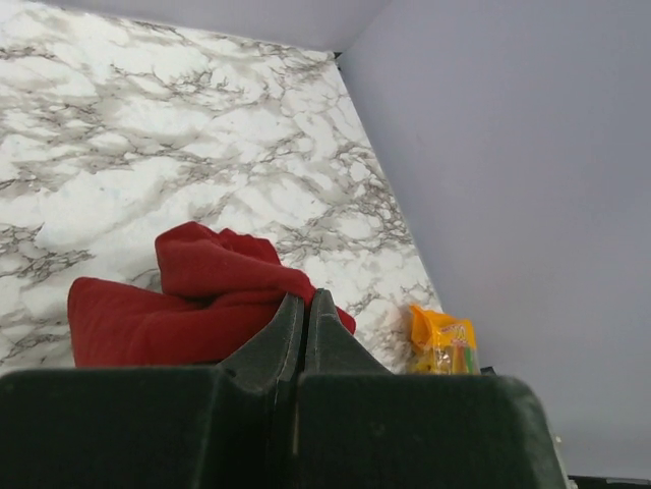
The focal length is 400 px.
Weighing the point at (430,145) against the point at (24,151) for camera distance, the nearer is the point at (24,151).
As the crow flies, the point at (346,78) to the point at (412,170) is 265 mm.
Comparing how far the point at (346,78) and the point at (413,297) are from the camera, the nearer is the point at (413,297).
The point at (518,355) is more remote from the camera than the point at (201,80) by 159 mm.
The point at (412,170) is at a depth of 821 mm.
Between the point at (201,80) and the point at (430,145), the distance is 437 mm.
